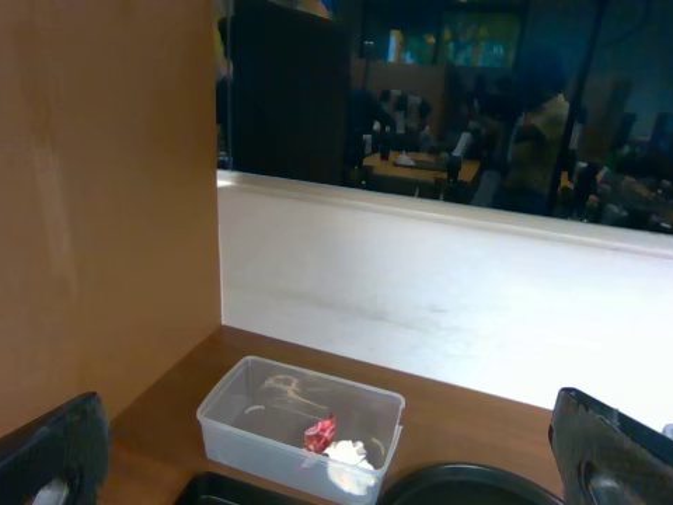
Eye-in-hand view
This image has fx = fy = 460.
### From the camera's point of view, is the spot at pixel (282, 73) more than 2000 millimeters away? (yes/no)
No.

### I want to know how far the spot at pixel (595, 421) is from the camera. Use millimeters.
It's about 80 millimeters away.

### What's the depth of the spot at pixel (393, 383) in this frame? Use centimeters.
The spot at pixel (393, 383) sits about 98.2 centimeters away.

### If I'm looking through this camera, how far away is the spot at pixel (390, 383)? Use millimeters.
About 982 millimeters from the camera.

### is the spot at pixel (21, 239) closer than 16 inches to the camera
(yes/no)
No.

